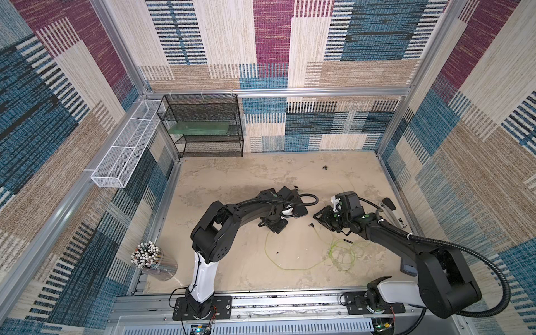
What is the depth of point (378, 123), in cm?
113.1
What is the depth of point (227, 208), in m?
0.557
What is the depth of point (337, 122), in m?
1.128
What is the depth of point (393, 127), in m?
1.120
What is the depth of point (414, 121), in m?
0.970
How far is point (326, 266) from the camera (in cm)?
84.1
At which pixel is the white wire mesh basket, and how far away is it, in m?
(133, 147), 0.727 m
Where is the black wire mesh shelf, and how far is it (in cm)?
(203, 125), 108.3 cm
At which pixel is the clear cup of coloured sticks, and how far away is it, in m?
(147, 256), 0.683 m
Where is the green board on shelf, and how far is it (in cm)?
(175, 127), 103.1 cm
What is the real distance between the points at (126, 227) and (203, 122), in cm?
58.9
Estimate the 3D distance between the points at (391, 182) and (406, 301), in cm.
72.7
